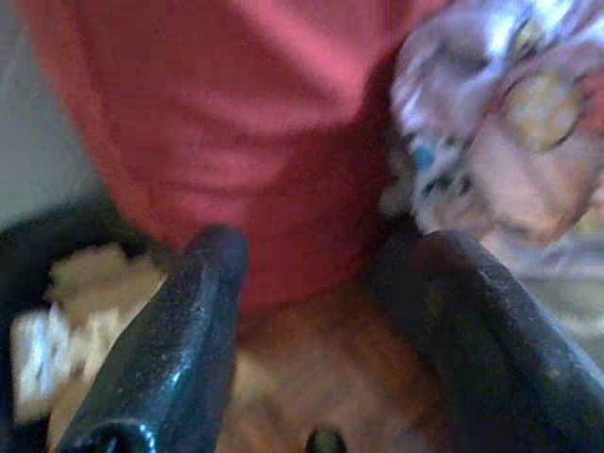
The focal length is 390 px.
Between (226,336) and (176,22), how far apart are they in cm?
17.9

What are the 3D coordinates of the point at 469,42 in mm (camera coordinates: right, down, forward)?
(154, -172, 348)

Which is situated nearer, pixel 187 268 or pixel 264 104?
pixel 187 268

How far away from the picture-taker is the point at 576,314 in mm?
367

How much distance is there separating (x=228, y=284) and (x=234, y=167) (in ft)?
0.946

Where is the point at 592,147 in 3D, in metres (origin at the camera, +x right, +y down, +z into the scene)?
(0.230, -0.064, 0.298)

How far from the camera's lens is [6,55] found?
30.6 centimetres

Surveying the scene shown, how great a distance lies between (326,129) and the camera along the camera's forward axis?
0.377m

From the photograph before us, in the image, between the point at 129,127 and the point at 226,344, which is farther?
the point at 129,127

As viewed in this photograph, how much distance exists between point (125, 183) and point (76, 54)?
6.61 inches

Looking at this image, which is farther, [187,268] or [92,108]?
[92,108]

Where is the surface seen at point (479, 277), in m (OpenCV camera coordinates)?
(0.034, 0.010, 0.074)

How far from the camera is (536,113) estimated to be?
0.318m

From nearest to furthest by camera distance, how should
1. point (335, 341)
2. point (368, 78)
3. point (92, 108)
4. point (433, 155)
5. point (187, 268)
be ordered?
point (187, 268), point (92, 108), point (368, 78), point (433, 155), point (335, 341)

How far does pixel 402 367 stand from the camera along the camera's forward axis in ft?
2.411

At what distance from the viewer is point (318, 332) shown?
74.6 centimetres

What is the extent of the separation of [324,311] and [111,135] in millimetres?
564

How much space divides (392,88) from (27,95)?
0.344 m

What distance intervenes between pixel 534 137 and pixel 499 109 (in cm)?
3.9

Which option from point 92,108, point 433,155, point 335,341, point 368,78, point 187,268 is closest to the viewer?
point 187,268

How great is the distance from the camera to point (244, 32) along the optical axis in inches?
8.28

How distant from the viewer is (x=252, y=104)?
276 mm

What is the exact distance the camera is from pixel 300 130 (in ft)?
1.155
